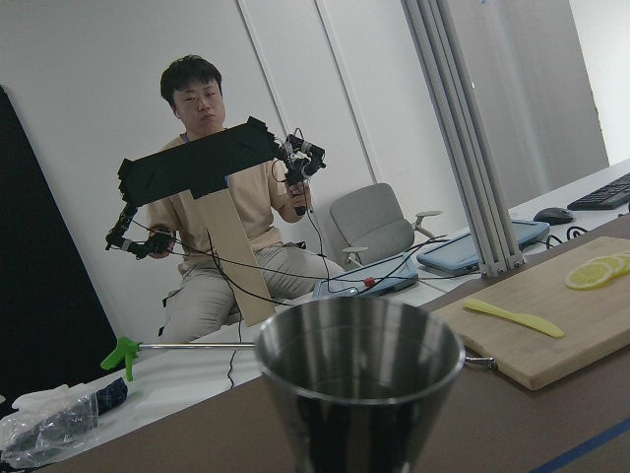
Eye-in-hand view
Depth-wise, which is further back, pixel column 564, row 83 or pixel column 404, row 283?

Pixel column 564, row 83 sits farther back.

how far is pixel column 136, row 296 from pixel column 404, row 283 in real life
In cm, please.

Around 173 cm, point to point.

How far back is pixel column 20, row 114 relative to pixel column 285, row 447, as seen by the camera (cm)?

Close to 170 cm.

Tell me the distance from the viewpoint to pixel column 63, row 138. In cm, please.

I'd say 227 cm.

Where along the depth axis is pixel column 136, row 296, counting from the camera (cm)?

Maybe 242 cm.

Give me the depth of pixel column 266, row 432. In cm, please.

Estimated at 56 cm.

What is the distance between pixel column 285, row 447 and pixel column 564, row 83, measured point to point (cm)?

Around 251 cm, point to point.

